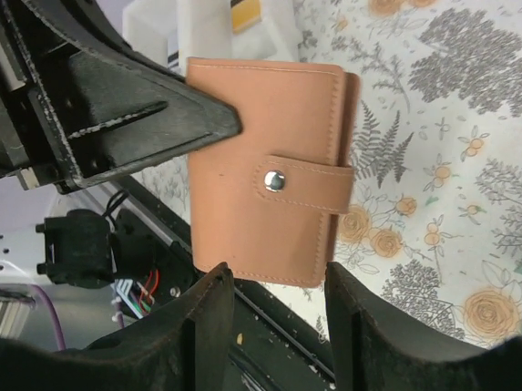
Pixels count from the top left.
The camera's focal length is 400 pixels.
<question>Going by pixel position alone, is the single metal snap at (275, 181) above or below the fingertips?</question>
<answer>above</answer>
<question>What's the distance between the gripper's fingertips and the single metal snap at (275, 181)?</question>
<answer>4.9 cm</answer>
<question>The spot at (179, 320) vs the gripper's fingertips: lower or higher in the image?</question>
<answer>lower</answer>
